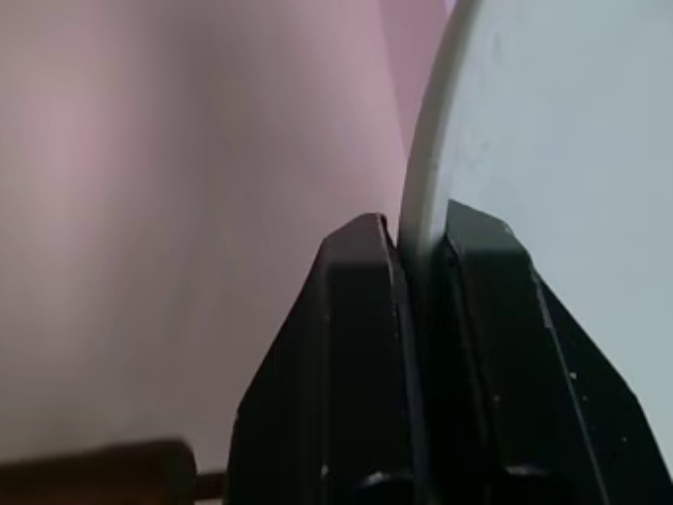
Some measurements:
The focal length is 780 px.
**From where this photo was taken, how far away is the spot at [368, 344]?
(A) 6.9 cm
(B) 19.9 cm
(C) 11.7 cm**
A

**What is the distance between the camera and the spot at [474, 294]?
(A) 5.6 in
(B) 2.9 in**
B

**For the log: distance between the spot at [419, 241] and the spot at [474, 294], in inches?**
0.4 in

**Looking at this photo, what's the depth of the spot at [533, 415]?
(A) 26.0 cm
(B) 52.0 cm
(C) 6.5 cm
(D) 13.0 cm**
C

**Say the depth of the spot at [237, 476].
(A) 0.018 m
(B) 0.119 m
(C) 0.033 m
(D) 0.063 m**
D

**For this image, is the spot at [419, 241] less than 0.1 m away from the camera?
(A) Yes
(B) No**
A

